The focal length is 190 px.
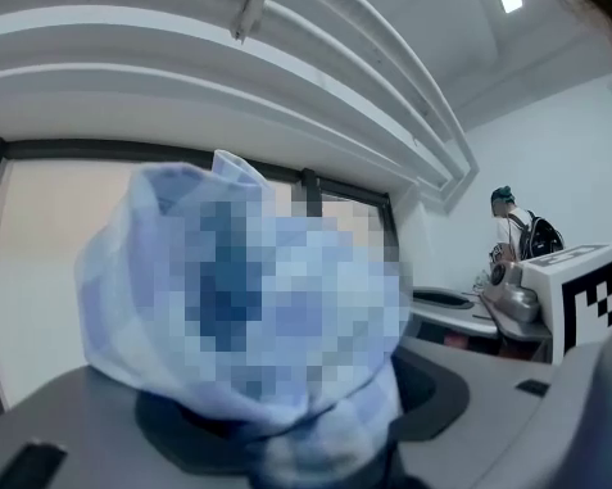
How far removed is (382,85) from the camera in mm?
758

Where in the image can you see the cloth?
(241, 313)

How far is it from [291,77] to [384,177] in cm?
97.3

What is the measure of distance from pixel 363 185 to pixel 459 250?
1.644 m

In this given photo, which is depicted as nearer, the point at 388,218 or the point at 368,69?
the point at 368,69

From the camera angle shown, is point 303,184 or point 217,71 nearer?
point 217,71

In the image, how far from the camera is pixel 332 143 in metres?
0.924

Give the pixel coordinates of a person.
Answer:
(513, 236)

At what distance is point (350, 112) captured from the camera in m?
0.965

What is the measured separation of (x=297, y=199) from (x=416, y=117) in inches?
37.18

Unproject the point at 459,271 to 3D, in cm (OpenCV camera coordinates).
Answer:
(188.3, 33.8, 200.1)

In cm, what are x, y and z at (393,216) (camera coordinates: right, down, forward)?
(80.4, -25.9, 168.6)

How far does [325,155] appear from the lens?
1.016 m

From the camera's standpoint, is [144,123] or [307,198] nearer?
[144,123]

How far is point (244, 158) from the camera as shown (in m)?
0.931

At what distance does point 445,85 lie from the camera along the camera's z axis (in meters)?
1.962

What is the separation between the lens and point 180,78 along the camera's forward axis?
0.494 metres

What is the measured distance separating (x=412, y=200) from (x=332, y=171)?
0.851 metres

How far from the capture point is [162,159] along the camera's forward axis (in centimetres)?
69.3
